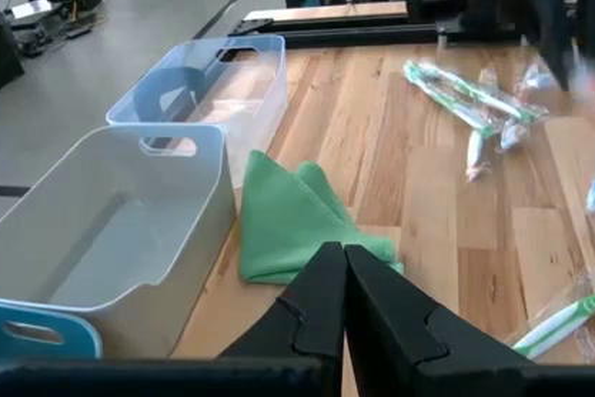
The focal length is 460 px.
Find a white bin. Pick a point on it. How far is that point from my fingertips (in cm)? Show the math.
Where the fingertips would meet: pixel (344, 273), depth ≈ 11.0 cm
White bin: pixel (100, 252), depth ≈ 40.8 cm
Ahead = object depth - fingertip depth = 40.8 - 11.0 = 29.8 cm
Right of the fingertips ≈ -18.8 cm
Down from the fingertips ≈ 3.4 cm
Straight-line distance = sqrt(ahead^2 + right^2 + down^2) = sqrt(29.8^2 + (-18.8)^2 + 3.4^2) = 35.4 cm
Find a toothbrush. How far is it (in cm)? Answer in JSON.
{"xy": [565, 322], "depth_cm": 29.2}
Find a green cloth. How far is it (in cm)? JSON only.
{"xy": [296, 217], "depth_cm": 38.9}
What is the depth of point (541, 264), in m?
0.34
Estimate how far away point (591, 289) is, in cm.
31.4
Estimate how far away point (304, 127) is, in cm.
53.1
